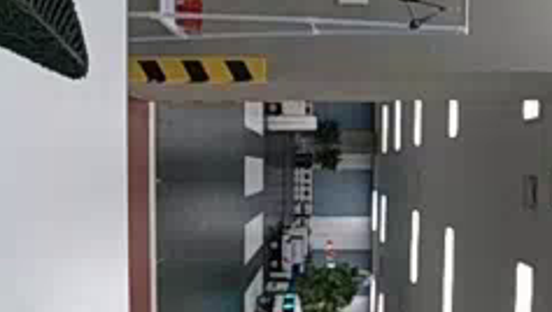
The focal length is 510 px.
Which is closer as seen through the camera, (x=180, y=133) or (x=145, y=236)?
(x=145, y=236)

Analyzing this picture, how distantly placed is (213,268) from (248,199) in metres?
2.201

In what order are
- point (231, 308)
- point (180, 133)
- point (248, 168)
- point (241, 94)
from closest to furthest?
point (241, 94)
point (180, 133)
point (231, 308)
point (248, 168)

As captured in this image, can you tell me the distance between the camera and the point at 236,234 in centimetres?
613.7

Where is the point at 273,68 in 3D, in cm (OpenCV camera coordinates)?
(-0.9, -36.5, 218.4)

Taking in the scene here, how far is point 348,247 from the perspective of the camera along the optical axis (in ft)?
33.337

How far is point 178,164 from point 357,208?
6725 mm

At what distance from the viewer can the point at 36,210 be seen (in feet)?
1.440

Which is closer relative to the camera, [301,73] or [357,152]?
[301,73]

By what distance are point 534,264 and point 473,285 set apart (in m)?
1.663

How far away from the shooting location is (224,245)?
5.523 meters

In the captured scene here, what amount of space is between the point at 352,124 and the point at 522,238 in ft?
20.371

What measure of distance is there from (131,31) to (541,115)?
3.083 m

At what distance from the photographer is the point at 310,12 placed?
2154mm

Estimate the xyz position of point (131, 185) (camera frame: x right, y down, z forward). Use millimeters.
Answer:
(-835, 174, 2937)

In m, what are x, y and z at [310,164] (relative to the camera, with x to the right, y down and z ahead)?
(0.709, 0.184, 10.218)

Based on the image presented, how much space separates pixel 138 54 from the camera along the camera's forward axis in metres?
2.206

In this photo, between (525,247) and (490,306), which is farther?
(490,306)

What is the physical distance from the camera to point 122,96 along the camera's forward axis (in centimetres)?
61.6

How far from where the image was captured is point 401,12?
2.113m

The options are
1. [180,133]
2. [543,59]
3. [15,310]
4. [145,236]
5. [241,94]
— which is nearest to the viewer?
[15,310]

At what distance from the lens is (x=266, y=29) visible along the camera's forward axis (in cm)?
215.9

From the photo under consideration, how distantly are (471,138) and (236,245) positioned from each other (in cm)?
300.7
